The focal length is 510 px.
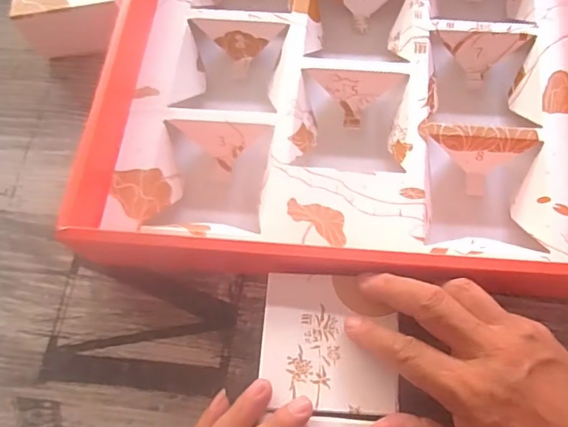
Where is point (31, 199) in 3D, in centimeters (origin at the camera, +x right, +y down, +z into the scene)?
(-20.7, -1.1, 44.7)

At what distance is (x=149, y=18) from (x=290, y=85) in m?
0.138

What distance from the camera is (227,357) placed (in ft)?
1.231

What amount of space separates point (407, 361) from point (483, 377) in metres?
0.041

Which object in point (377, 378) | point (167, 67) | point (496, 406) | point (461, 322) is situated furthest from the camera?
point (167, 67)

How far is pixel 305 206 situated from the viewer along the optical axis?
36.7cm

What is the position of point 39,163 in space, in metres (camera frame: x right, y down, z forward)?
(-0.207, -0.042, 0.463)

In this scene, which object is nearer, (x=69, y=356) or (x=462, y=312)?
(x=462, y=312)

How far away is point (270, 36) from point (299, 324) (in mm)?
254

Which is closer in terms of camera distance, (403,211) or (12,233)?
(403,211)

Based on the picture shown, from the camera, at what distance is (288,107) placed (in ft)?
1.309

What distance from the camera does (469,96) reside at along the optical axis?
419 mm

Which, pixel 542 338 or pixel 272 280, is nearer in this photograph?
pixel 542 338

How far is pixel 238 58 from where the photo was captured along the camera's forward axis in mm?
457

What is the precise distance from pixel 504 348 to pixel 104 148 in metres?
0.304

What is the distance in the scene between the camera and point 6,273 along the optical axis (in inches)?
16.67

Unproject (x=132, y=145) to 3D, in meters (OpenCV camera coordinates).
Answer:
(-0.114, -0.052, 0.408)

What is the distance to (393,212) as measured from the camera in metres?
0.356

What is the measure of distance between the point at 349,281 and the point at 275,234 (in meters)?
0.065

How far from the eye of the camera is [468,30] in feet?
1.334

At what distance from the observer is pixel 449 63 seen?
0.420 metres

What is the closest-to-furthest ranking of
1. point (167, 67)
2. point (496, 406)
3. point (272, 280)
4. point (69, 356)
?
point (496, 406) < point (272, 280) < point (69, 356) < point (167, 67)

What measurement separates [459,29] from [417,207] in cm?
16.3
